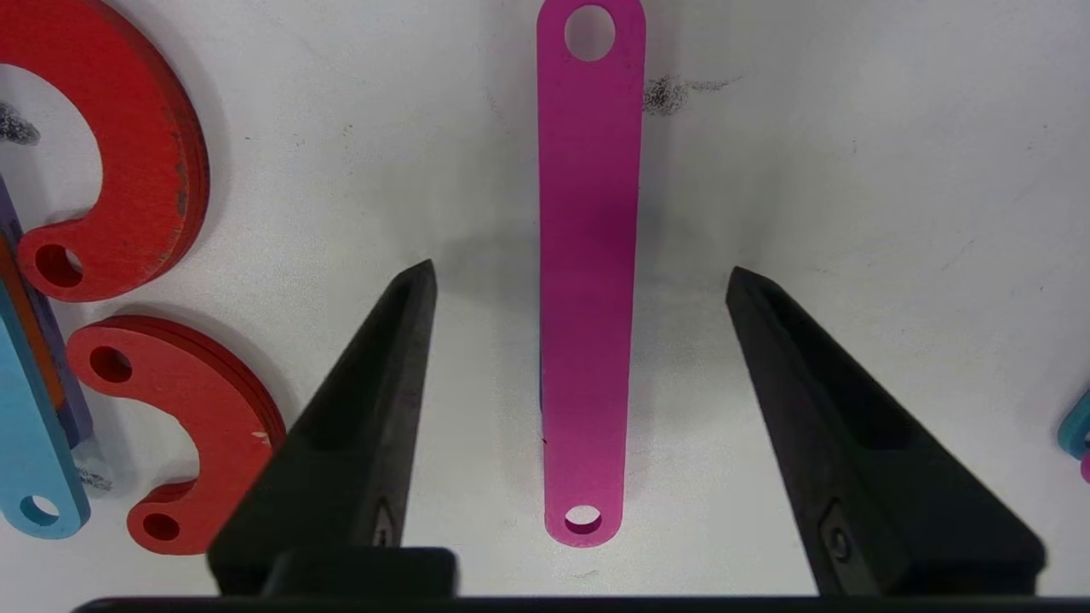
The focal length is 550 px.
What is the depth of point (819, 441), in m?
0.08
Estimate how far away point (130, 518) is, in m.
0.15
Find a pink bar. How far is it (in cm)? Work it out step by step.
Position in the image: (588, 280)
Endpoints: (540, 273), (634, 273)
Size in the image = 634 − 540 = 94 px
Real size ≈ 2.0 cm
Depth = focal length × real size / size in the image = 550 × 2.0 / 94 = 11.7 cm
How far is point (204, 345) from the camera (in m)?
0.13
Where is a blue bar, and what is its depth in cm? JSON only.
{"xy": [30, 426], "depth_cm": 13.2}
